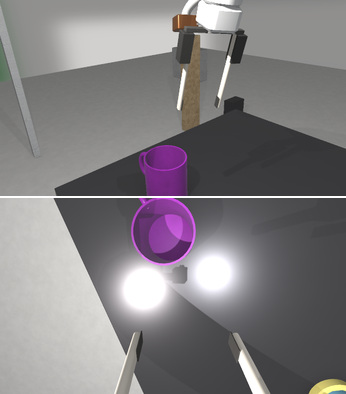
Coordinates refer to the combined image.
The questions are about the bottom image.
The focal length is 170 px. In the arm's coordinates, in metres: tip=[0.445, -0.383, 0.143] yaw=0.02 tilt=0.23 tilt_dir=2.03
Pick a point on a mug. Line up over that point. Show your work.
Mug: pixel (163, 230)
Where the gripper would land: (188, 282)
Offset right in the image ≈ -0.049 m
Offset up in the image ≈ 0.096 m
Image right, in the arm's axes = (cos(yaw), sin(yaw)) = (cos(0.02), sin(0.02)) = (1.000, 0.020)
Image up, in the arm's axes = (-sin(yaw), cos(yaw)) = (-0.020, 1.000)
Move = offset right * image right + offset up * image up = -0.049 * (1.000, 0.020) + 0.096 * (-0.020, 1.000) = (-0.051, 0.095) m
New position = tip + move = (0.445, -0.383) + (-0.051, 0.095) = (0.394, -0.288) m
Distance to move = sqrt((-0.051)^2 + 0.095^2) = 0.108 m
Lined up before the move (within 0.02 m)? 0.108 >= 0.02, so no
